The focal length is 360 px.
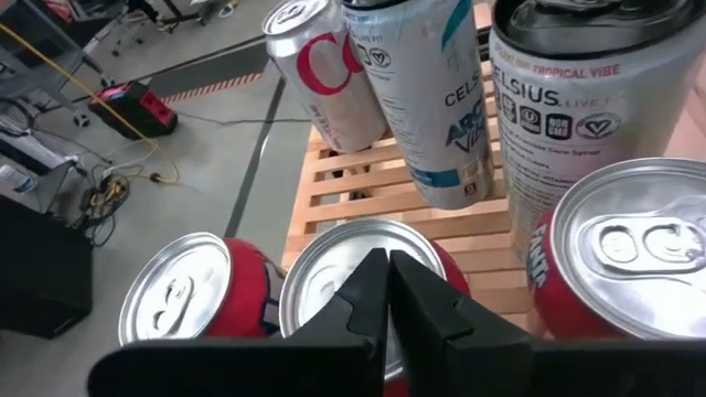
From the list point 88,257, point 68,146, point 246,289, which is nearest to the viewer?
point 246,289

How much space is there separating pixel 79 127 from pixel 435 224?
152.03 inches

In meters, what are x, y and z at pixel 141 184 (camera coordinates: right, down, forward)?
(-1.370, -0.109, 2.267)

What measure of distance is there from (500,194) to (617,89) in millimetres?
160

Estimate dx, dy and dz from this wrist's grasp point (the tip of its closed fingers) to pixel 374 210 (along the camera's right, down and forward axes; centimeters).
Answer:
(0.4, -1.3, 17.1)

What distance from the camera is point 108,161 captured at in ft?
8.50

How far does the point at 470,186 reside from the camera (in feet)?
0.74

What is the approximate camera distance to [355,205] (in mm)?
291

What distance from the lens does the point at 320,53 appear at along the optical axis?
242mm

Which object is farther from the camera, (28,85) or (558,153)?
(28,85)

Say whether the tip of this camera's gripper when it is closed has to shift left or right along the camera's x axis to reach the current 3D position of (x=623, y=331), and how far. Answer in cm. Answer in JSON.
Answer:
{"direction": "right", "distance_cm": 5.2}

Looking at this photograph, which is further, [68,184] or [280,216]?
[68,184]

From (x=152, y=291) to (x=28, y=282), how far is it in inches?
80.63

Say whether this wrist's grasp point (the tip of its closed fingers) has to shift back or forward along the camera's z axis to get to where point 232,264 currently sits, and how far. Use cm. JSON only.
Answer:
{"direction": "forward", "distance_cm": 3.2}

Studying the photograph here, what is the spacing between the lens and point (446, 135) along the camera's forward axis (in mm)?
189

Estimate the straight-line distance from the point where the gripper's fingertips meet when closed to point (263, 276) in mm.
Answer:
63

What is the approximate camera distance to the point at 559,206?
100 millimetres

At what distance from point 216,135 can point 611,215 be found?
7.835 feet

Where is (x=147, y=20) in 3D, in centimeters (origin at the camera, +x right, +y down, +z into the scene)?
(-228.4, -198.3, 386.6)

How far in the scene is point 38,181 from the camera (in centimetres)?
261.8

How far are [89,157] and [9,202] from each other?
106.8 cm

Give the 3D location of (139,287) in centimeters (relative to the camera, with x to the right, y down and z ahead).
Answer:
(-9.2, 3.7, 15.1)

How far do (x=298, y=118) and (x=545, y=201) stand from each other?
6.495 feet

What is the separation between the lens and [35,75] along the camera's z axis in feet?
9.66

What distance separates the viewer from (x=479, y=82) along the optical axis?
17.9cm

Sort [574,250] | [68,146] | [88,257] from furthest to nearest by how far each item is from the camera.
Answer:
[68,146] > [88,257] > [574,250]

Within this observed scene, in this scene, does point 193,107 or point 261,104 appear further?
point 193,107
